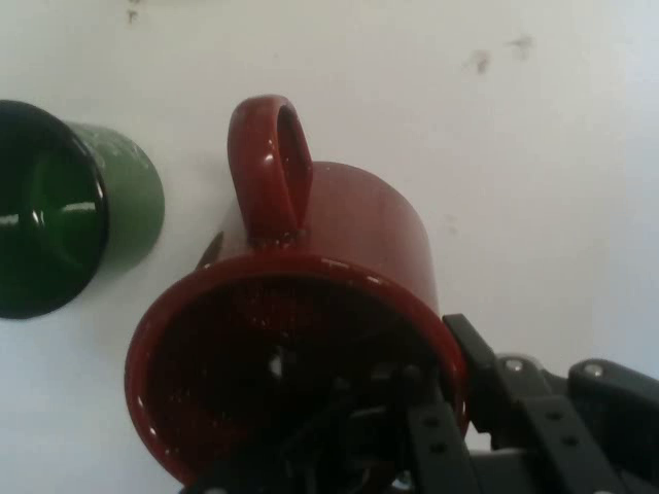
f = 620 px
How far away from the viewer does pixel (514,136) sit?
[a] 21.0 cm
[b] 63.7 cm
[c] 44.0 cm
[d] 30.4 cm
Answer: [d] 30.4 cm
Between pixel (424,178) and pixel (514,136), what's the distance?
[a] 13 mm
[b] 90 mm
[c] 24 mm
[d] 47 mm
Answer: [d] 47 mm
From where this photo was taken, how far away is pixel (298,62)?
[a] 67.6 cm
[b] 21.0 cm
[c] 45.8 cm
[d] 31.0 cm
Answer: [d] 31.0 cm
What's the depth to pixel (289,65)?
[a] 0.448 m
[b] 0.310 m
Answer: [b] 0.310 m
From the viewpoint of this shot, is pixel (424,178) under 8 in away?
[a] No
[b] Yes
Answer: [a] No
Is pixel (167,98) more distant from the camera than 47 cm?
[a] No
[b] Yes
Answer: [a] No
